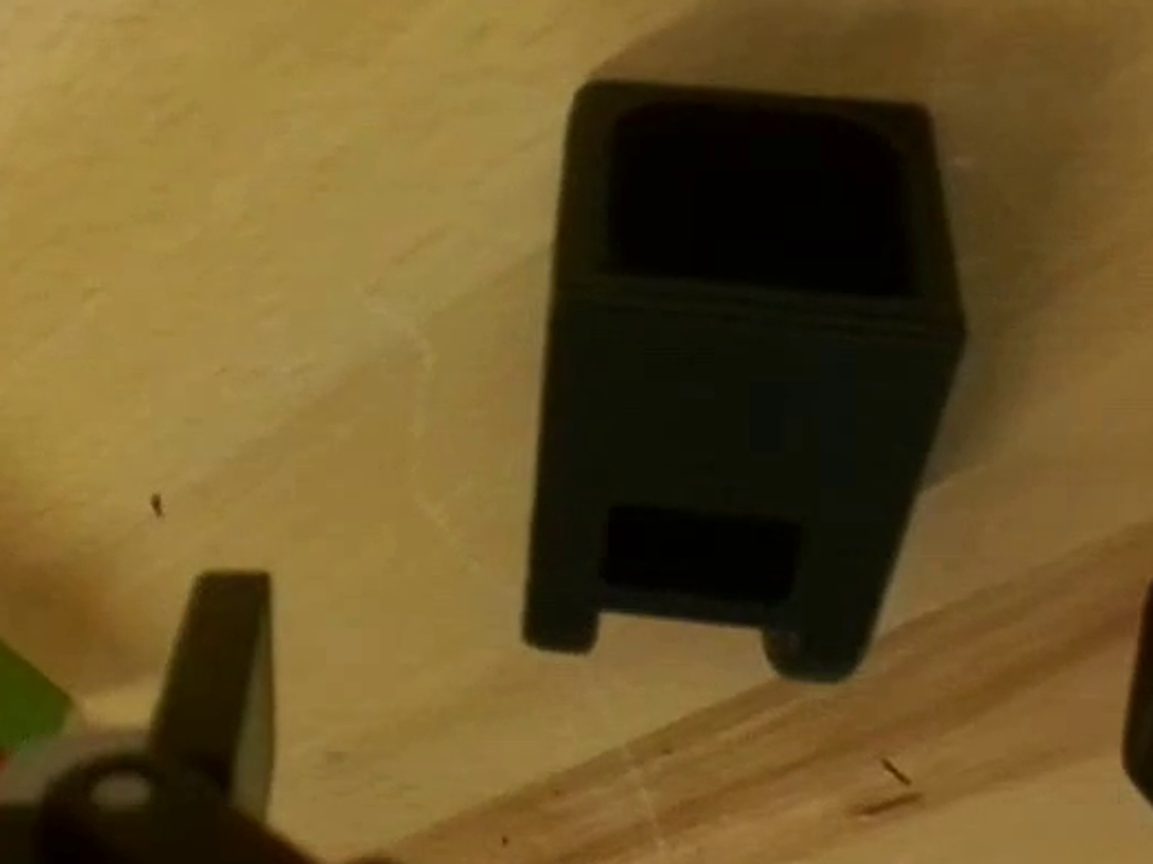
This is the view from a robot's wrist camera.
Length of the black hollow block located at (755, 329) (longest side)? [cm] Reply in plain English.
Estimated 6.5 cm.

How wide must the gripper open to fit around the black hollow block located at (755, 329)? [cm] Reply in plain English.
Roughly 4.3 cm.

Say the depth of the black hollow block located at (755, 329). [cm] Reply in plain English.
Maybe 17.3 cm.

